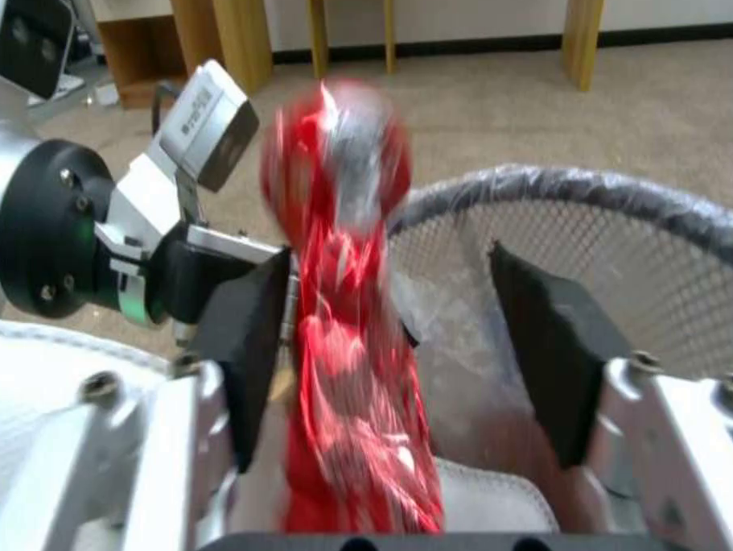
**So which is further, the spot at pixel [142, 134] or the spot at pixel [126, 256]?**
Seen from the camera, of the spot at pixel [142, 134] and the spot at pixel [126, 256] the further one is the spot at pixel [142, 134].

**Which of the two, the spot at pixel [714, 74] or the spot at pixel [102, 18], is further from the camera?**
Of the two, the spot at pixel [714, 74] and the spot at pixel [102, 18], the farther is the spot at pixel [102, 18].

**distance camera the spot at pixel [237, 56]**
Seen from the camera, the spot at pixel [237, 56] lies at a depth of 1.65 m.

**Could you work out the distance between the spot at pixel [102, 18] and the spot at pixel [319, 22]?**
Measured point to point, the spot at pixel [102, 18] and the spot at pixel [319, 22] are 0.90 m apart.

**Identify the one closer to the camera: the spot at pixel [319, 22] or the spot at pixel [413, 248].**
In this photo, of the spot at pixel [319, 22] and the spot at pixel [413, 248], the one closer to the camera is the spot at pixel [413, 248].

**How far is it from the spot at pixel [126, 256] over to the spot at pixel [413, 248]?**
The spot at pixel [126, 256] and the spot at pixel [413, 248] sit about 0.13 m from each other.

**Between the spot at pixel [142, 134] and the spot at pixel [714, 74], how far is it?**
Going straight from the spot at pixel [714, 74] to the spot at pixel [142, 134] covers 2.09 m.

